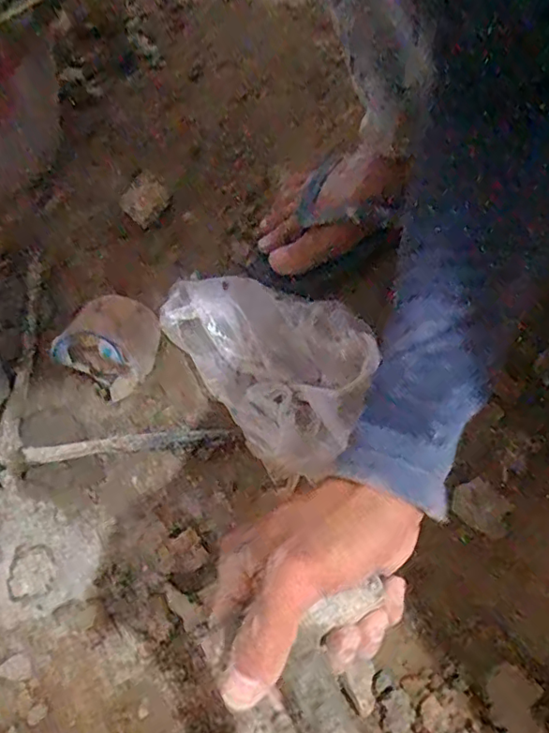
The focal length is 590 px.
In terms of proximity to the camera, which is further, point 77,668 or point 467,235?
point 467,235

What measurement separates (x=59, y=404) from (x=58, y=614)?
0.575 feet

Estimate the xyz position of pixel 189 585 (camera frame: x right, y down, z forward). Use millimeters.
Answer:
(-67, 173, 463)

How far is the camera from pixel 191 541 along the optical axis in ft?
1.563

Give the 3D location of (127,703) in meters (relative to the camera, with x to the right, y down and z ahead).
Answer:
(-0.108, 0.247, 0.429)

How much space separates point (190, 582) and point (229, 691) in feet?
0.694

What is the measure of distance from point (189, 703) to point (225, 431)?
21.0 cm

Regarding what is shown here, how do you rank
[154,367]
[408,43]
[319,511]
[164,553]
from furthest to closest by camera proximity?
[154,367] > [164,553] > [408,43] > [319,511]

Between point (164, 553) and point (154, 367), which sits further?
point (154, 367)

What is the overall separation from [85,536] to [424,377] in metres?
0.330

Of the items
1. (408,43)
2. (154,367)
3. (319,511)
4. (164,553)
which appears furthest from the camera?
(154,367)

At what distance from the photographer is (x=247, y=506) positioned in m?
0.500

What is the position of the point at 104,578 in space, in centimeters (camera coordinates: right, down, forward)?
(-13.8, 17.2, 47.5)

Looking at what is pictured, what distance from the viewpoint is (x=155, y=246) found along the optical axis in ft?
2.001

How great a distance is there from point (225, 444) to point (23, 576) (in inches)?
7.38

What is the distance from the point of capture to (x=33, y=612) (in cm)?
45.4

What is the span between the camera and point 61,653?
443 mm

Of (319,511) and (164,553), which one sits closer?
(319,511)

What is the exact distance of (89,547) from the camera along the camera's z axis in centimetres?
48.7

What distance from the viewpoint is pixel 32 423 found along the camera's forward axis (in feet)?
1.653

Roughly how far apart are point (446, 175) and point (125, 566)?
0.422 metres

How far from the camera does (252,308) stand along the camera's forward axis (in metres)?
0.553

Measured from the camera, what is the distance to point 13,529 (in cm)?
48.5
